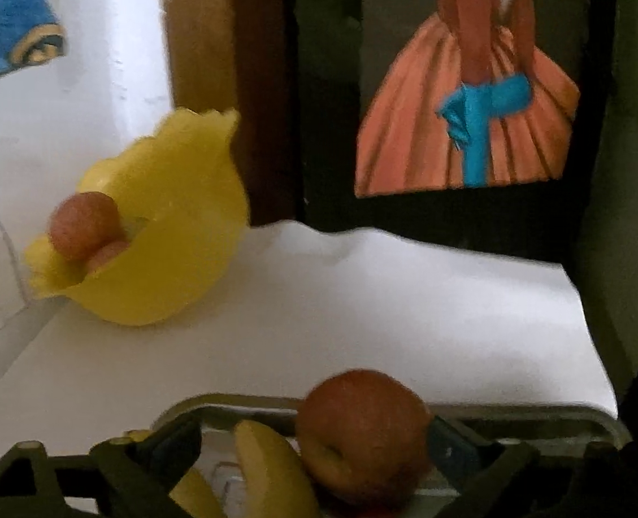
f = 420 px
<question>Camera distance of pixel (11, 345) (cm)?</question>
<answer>29.3</answer>
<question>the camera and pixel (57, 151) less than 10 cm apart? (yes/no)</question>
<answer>No.</answer>
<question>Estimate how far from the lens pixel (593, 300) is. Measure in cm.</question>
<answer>124.1</answer>
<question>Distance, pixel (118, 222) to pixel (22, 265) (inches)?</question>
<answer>4.0</answer>
